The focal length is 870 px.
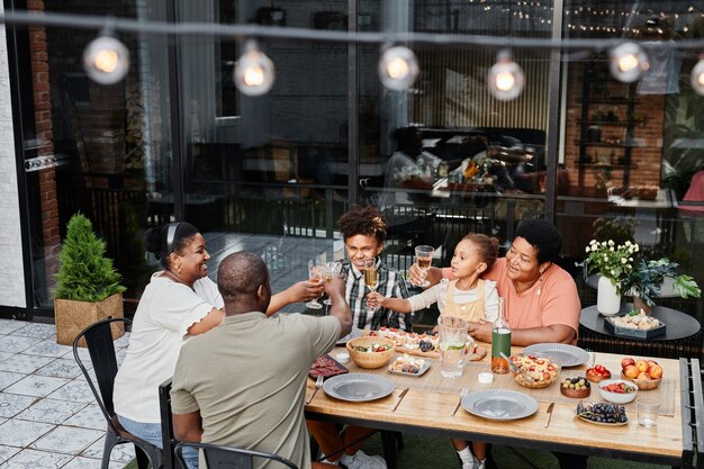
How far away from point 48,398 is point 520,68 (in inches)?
156

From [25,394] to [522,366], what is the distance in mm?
3062

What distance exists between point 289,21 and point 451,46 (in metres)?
1.39

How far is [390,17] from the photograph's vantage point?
20.6 feet

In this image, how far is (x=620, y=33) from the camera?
7090 mm

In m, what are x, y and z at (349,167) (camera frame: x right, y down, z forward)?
(-0.02, -0.44, 5.65)

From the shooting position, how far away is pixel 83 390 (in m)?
5.00

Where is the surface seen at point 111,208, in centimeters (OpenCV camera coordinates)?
(-174, -19, 629)

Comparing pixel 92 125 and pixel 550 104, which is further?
pixel 92 125

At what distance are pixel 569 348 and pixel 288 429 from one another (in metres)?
1.33

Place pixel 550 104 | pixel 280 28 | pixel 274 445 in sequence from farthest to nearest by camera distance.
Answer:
pixel 280 28, pixel 550 104, pixel 274 445

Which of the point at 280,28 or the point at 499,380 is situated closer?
the point at 499,380

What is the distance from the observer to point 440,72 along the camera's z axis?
6.78 metres

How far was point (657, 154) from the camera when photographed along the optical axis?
24.5 ft

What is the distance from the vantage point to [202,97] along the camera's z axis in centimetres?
612

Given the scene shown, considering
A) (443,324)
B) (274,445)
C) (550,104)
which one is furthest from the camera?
(550,104)

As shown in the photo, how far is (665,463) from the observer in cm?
276

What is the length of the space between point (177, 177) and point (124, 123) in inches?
23.7

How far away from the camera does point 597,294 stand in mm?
4887

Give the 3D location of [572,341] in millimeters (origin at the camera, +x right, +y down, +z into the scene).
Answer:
(944, 457, 3699)

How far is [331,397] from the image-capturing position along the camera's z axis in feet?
10.3

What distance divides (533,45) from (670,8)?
1911 mm

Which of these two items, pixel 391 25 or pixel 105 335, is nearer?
pixel 105 335
